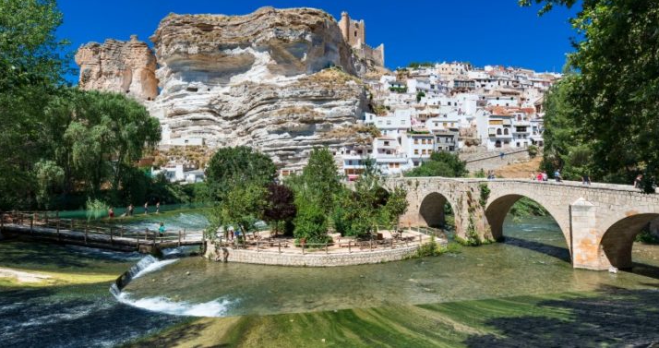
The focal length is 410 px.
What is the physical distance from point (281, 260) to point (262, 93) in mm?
57319

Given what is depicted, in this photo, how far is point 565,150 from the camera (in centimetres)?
3890

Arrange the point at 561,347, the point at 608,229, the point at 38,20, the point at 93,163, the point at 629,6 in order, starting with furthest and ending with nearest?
the point at 93,163 > the point at 38,20 > the point at 608,229 > the point at 561,347 > the point at 629,6

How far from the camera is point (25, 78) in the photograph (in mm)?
12340

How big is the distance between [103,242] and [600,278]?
2566 cm

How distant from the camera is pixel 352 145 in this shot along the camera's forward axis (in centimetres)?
6443

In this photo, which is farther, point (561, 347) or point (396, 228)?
point (396, 228)

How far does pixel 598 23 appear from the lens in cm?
810

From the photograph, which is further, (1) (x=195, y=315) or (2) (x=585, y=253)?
(2) (x=585, y=253)

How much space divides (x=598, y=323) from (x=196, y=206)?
42.1 metres

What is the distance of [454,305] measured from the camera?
14.0 meters

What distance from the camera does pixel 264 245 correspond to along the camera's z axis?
2413 centimetres

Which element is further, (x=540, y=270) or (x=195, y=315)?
(x=540, y=270)

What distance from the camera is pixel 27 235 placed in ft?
81.1

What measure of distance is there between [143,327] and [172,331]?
1.14m

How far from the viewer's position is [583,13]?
10.2 m

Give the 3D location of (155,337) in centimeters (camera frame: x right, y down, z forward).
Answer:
(-491, 461, 1165)

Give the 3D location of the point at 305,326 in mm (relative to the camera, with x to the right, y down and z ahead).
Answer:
(-720, 4481, 12146)

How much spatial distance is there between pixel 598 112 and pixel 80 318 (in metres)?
15.3

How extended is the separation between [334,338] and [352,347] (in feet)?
2.82

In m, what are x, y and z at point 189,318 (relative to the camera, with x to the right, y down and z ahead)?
(-4.53, 4.66, 13.37)

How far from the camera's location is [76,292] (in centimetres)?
1550

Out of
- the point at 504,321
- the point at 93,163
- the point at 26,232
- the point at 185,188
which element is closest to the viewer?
the point at 504,321
